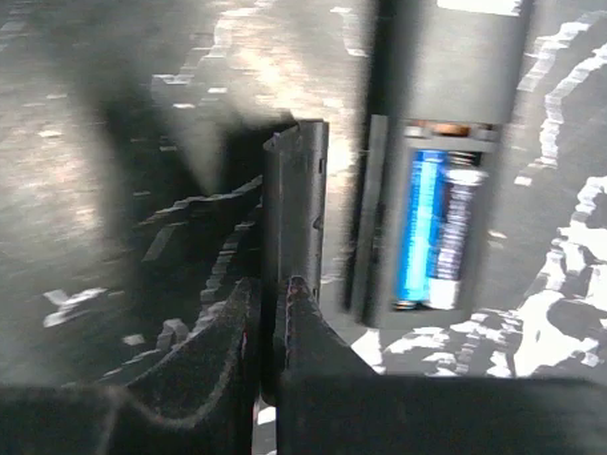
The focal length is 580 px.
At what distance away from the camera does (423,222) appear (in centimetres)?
15.5

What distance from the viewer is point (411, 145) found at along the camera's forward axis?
14.9 cm

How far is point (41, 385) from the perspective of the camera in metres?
0.158

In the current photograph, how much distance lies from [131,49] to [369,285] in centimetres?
8.8

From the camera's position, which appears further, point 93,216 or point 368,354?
point 368,354

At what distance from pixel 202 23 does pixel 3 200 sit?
0.065 metres

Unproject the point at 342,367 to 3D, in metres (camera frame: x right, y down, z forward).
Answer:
(0.006, 0.021, 0.086)

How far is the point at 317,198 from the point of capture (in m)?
0.150

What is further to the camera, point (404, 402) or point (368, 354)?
point (368, 354)

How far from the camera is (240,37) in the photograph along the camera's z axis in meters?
0.142

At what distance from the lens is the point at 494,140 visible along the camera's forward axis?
6.07 inches

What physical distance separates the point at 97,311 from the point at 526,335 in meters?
0.136

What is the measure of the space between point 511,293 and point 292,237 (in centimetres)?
8.8

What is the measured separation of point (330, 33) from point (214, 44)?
0.097 ft

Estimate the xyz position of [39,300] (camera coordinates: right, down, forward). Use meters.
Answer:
(-0.069, 0.019, 0.151)

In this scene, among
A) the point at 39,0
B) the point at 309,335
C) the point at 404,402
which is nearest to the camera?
the point at 404,402

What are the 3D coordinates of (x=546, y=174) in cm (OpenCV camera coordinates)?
(7.4, -1.6, 17.5)

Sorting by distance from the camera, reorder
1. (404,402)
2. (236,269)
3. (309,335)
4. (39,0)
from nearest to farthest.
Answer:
(404,402) < (309,335) < (39,0) < (236,269)

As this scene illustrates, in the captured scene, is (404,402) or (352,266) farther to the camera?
(352,266)

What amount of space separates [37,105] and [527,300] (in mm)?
155

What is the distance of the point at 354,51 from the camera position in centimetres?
14.9

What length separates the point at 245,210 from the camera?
6.15 inches

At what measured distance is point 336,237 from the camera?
16.5 centimetres
